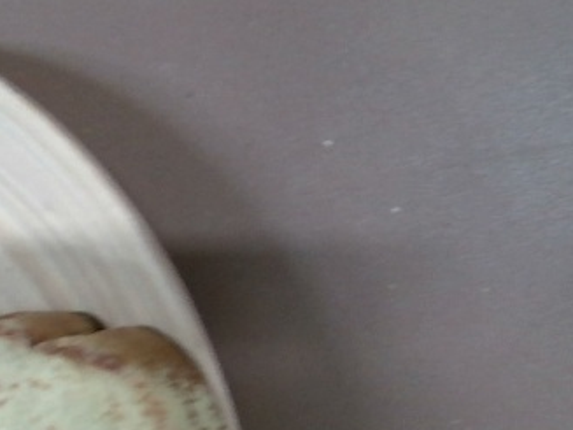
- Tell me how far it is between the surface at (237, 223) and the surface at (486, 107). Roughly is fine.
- 72 mm.
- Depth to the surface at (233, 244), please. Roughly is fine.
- 194 mm.
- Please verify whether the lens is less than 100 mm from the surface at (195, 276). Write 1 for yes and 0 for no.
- 0
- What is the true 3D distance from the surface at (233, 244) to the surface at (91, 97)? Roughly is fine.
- 61 mm.
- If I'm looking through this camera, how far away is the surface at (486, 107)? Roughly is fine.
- 186 mm.
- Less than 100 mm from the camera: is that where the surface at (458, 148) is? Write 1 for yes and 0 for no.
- 0
